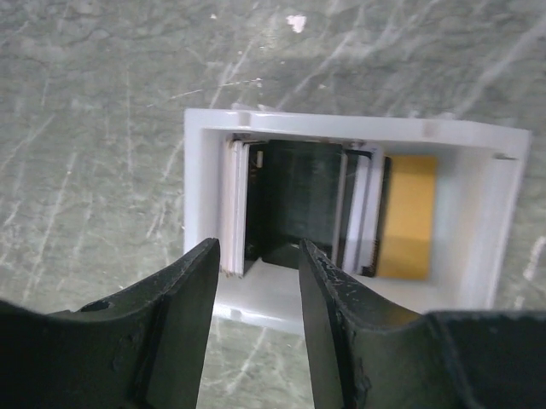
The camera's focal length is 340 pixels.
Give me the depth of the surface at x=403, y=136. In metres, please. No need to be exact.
That's 0.15 m.
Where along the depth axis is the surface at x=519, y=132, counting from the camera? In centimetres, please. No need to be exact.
Around 17 cm.
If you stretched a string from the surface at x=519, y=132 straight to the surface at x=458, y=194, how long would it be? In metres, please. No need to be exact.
My estimate is 0.05 m.
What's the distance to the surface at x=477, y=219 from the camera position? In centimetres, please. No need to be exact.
About 19 cm from the camera.
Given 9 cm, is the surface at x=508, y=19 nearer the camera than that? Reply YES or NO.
NO
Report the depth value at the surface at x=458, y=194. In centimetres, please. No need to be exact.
The surface at x=458, y=194 sits about 22 cm away.
